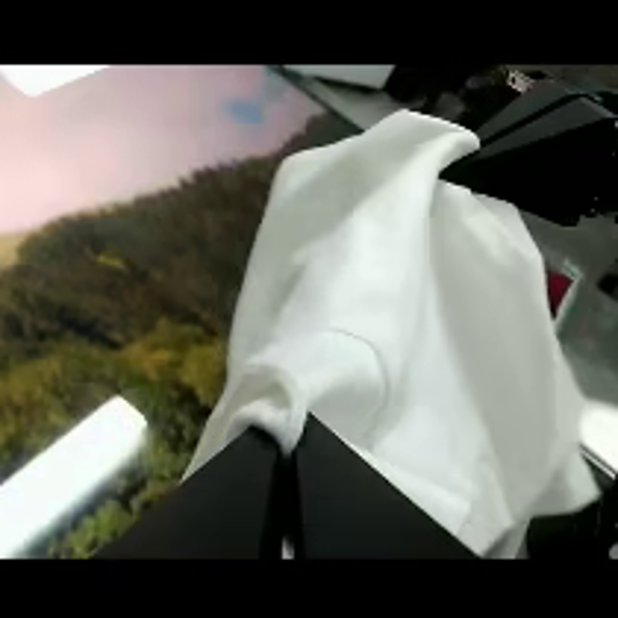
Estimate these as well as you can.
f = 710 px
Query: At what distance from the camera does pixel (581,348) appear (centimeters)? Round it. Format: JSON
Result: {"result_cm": 105}
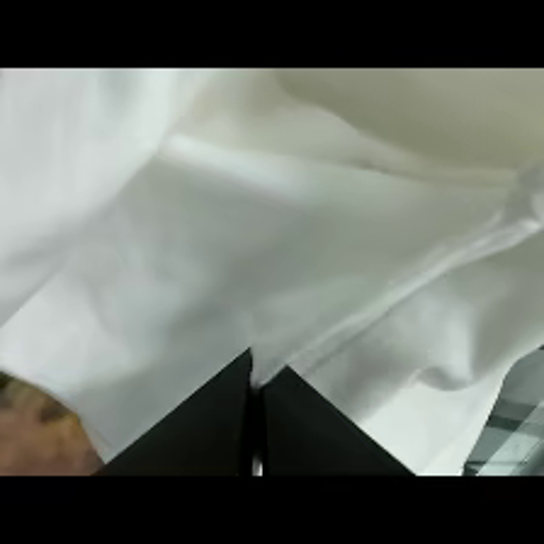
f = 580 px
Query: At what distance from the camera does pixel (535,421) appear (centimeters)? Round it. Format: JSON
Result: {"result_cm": 41}
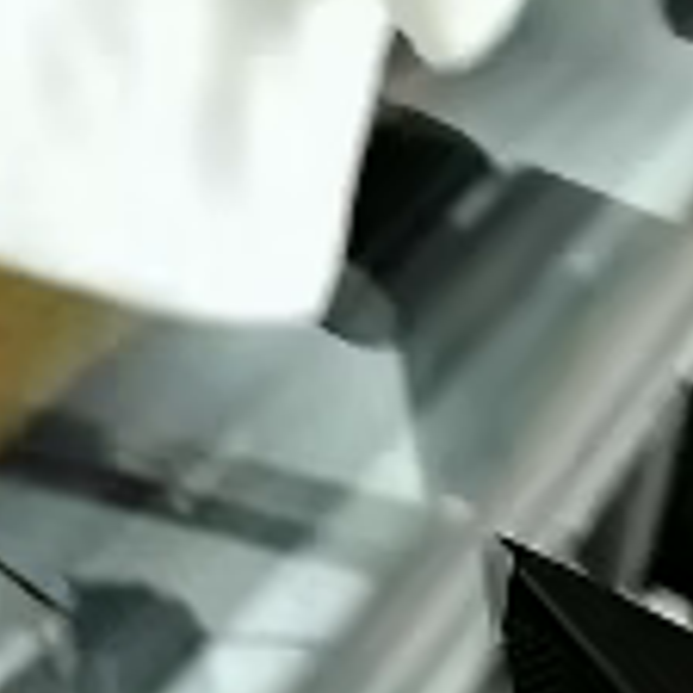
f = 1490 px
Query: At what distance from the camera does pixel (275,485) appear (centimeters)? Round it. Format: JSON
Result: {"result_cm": 33}
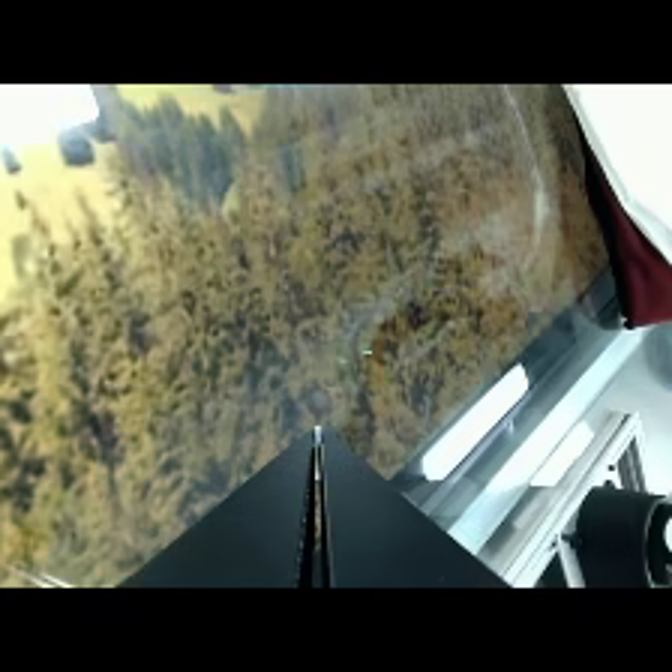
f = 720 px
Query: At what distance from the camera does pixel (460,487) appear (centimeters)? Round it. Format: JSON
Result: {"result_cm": 66}
